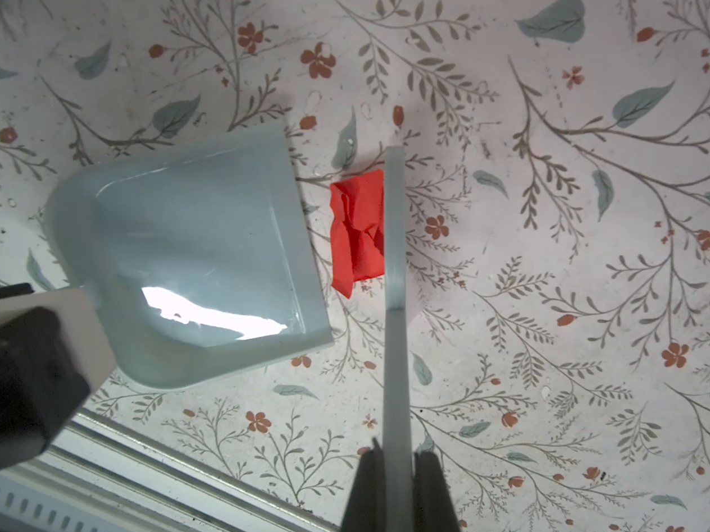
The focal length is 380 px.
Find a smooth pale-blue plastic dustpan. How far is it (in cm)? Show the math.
Pixel: (178, 230)
Edges: (157, 150), (213, 378)
Span in pixels = √((213 - 157)² + (378 - 150)²) = 235 px
Real span ≈ 13.1 cm
Depth = focal length · real span / span in pixels = 380 · 13.1 / 235 = 21.2 cm
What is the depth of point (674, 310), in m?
0.239
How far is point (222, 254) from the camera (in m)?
0.230
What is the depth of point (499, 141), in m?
0.208
